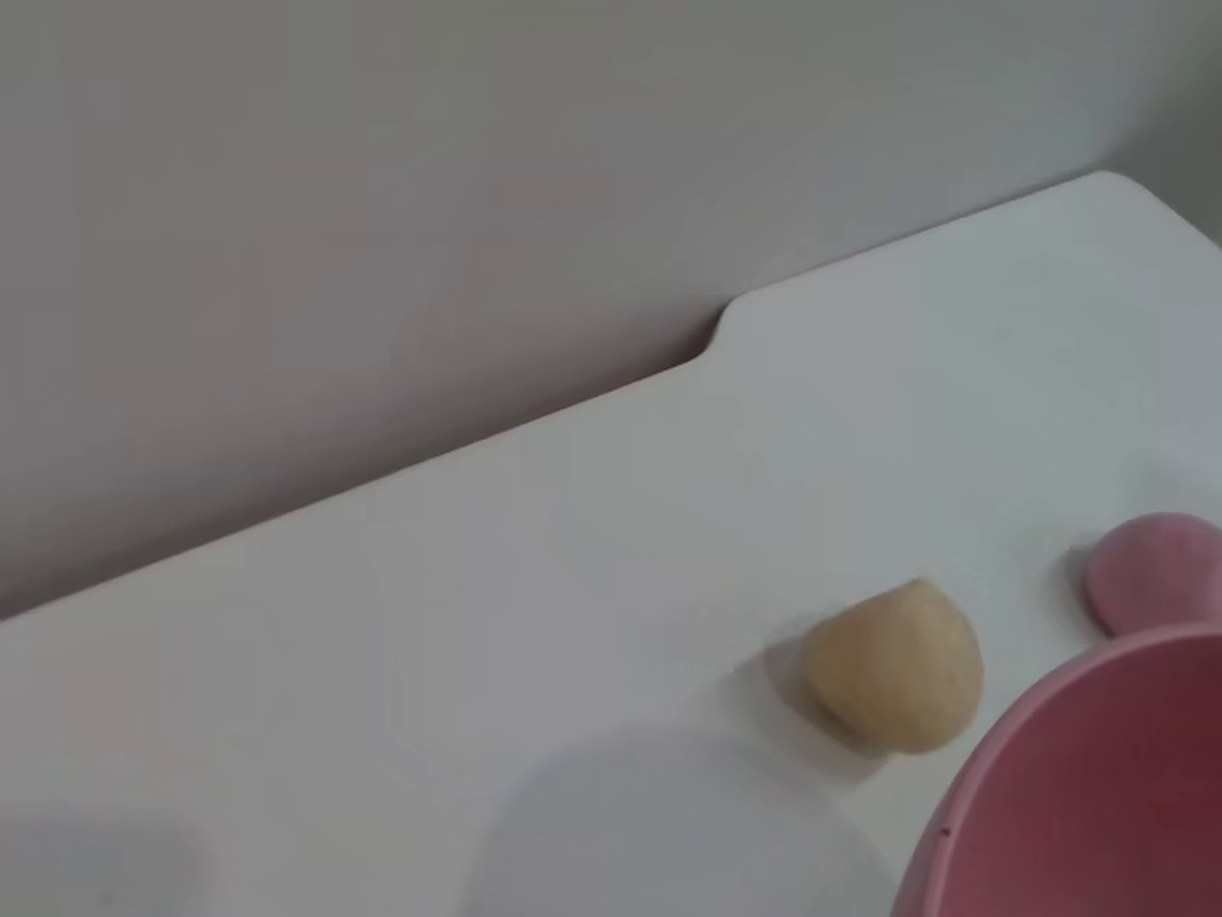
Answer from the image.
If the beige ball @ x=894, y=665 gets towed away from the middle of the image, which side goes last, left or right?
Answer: Left
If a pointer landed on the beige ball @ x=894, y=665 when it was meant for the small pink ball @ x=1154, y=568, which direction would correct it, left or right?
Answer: Right
